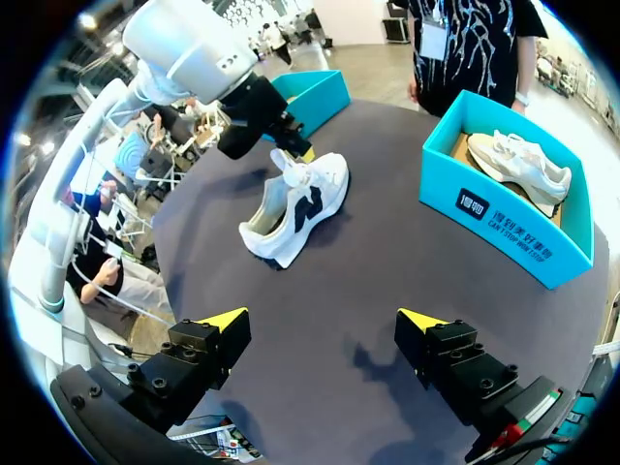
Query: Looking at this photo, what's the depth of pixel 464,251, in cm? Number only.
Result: 31.1
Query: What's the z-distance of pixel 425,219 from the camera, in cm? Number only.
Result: 36.3
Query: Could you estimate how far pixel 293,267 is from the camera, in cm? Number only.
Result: 41.1
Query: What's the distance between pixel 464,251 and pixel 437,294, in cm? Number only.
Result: 9.9
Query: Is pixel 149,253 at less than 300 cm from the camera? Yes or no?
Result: Yes
